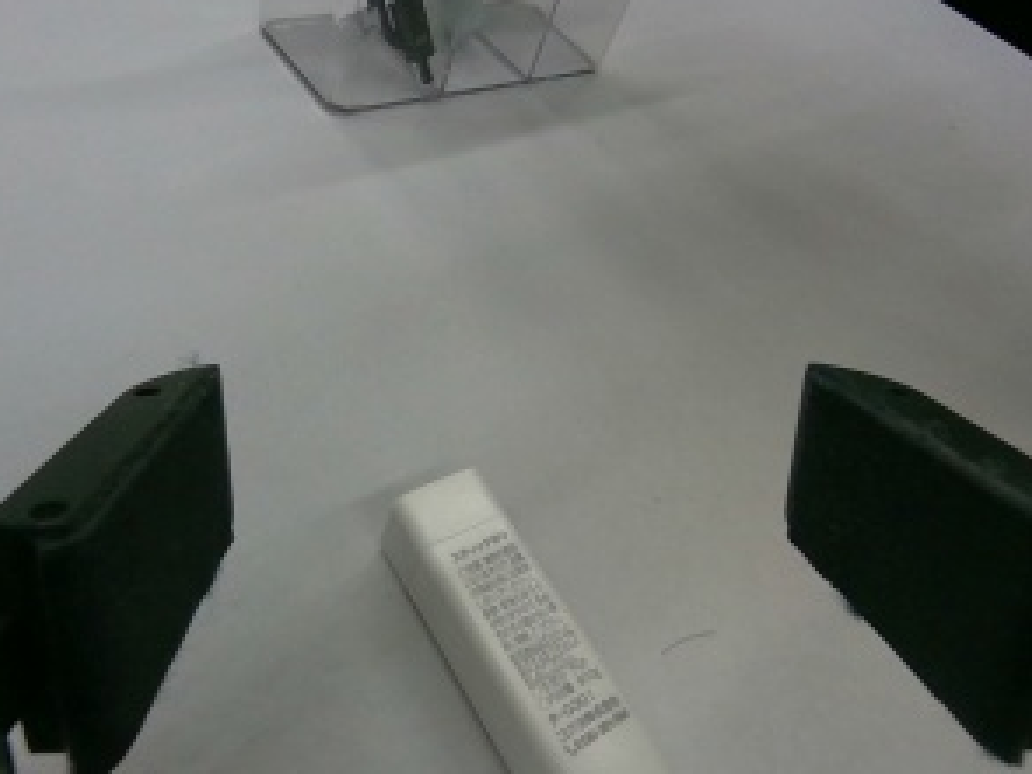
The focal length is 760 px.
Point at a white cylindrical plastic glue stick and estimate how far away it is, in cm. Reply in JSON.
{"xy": [561, 726], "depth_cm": 12.1}
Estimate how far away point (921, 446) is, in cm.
7.8
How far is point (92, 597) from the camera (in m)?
0.062
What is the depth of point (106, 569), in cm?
6.4
